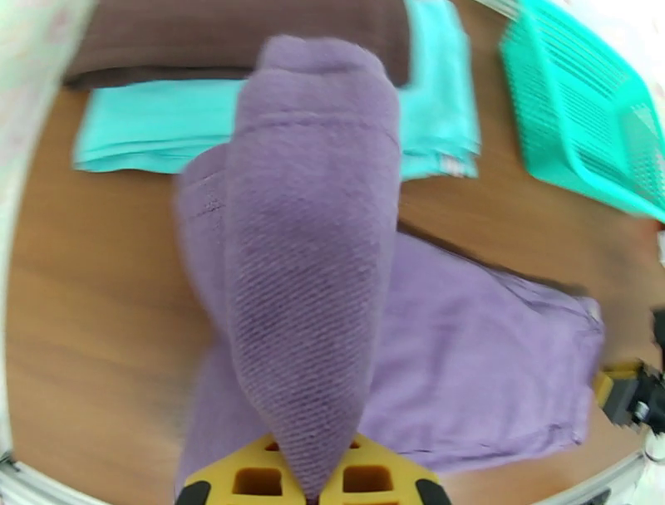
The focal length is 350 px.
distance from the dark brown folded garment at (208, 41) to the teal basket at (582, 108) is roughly 51.3 cm
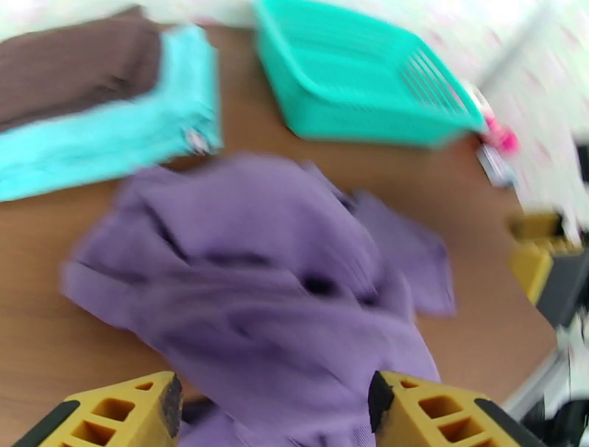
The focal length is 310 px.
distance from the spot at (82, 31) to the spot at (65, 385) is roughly 40.6 cm
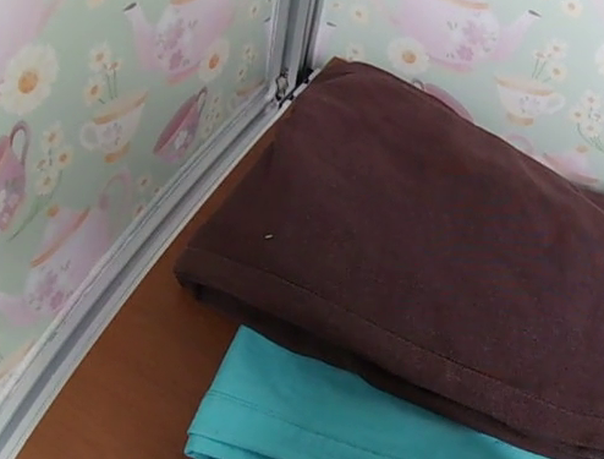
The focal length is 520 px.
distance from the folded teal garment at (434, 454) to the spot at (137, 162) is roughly 28.0 cm
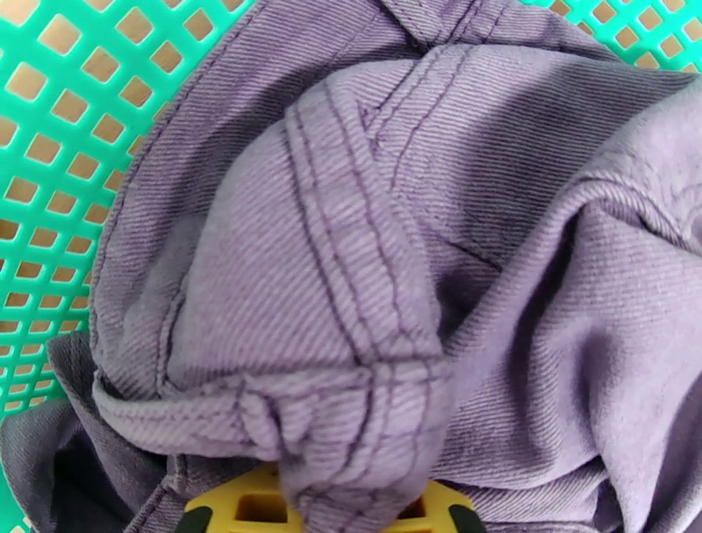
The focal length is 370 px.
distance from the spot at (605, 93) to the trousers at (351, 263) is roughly 9.9 cm
